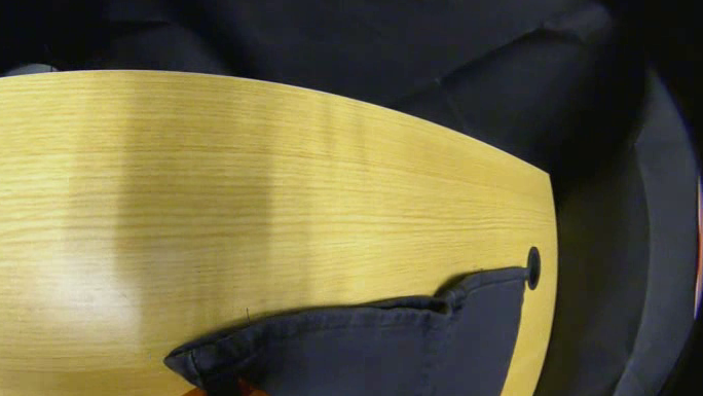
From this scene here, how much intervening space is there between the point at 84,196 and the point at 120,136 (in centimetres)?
3.9

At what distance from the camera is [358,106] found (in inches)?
8.99

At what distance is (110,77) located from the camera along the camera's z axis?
13.2 cm

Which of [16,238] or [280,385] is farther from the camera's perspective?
[280,385]

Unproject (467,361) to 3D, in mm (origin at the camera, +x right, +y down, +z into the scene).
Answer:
(112, 145, 241)

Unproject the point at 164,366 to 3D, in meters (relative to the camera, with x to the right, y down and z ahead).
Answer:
(-0.080, 0.087, 0.112)

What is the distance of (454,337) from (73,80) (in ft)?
1.04

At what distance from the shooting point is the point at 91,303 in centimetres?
10.0

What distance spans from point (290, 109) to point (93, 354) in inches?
7.27

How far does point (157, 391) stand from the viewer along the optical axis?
10.6cm

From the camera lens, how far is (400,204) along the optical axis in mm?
227

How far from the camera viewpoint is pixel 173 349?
11.7cm

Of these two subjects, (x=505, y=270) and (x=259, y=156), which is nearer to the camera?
(x=259, y=156)

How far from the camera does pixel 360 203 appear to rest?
0.670 ft

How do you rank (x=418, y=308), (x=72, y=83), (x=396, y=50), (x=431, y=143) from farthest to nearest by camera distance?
(x=396, y=50), (x=431, y=143), (x=418, y=308), (x=72, y=83)

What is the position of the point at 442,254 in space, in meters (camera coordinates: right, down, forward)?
(0.072, 0.045, 0.247)

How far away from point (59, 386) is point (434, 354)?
0.24m

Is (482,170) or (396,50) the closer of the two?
(482,170)

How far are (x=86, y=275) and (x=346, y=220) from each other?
0.14 meters

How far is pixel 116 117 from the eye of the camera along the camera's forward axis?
0.424ft

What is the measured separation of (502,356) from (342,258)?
0.24 m

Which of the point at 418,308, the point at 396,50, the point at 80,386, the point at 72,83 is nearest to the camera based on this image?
the point at 80,386

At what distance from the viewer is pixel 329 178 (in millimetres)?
195
